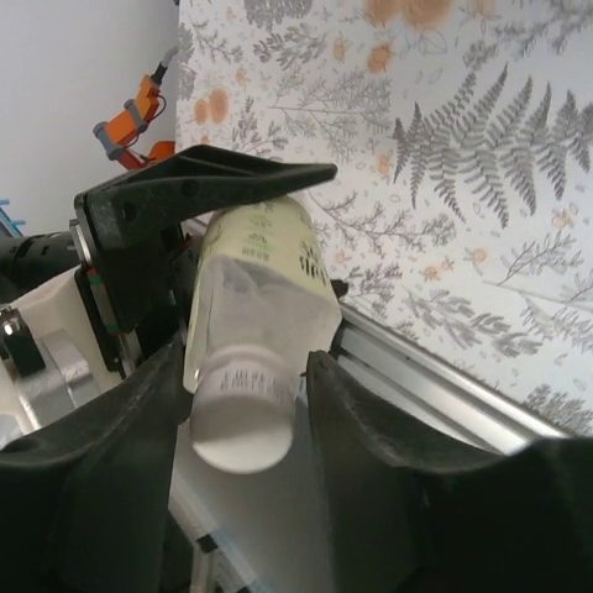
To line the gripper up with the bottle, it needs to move 0.6 centimetres right.
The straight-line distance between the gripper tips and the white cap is 2.3 centimetres.
